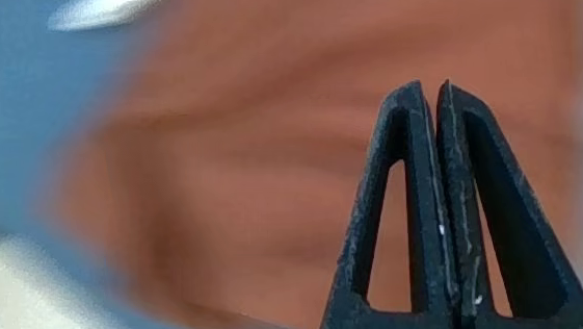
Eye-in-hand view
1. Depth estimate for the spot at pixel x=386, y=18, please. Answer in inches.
around 11.4 inches
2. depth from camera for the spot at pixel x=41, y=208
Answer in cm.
around 46.3 centimeters
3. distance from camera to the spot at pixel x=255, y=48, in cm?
around 31.6 centimeters
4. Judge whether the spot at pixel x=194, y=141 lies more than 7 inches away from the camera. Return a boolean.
true
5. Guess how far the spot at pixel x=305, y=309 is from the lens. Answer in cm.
around 30.5 centimeters
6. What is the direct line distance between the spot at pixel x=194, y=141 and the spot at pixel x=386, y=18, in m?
around 0.113 meters
